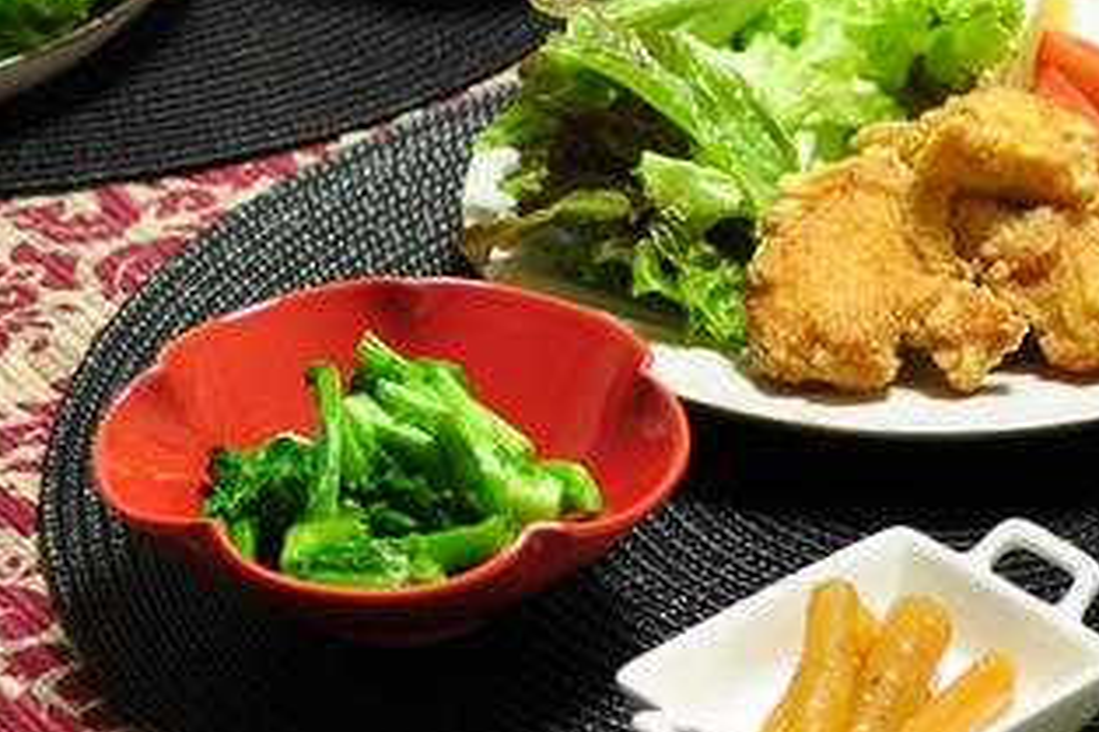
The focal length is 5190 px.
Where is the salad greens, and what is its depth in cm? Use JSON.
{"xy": [733, 71], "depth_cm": 121.6}
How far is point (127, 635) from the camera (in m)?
1.105
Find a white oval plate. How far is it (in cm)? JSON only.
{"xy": [1009, 383], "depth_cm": 114.6}
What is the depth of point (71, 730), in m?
1.085
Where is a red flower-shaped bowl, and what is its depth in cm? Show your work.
Pixel: (421, 320)
Edge pixels: (92, 446), (687, 425)
Apparent size = sqrt((687 - 92)^2 + (446 - 425)^2) = 595 px
Physical size ≈ 12.8 cm
Depth = focal length * physical size / apparent size = 5190 * 12.8 / 595 = 111.7 cm
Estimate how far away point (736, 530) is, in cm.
113.6
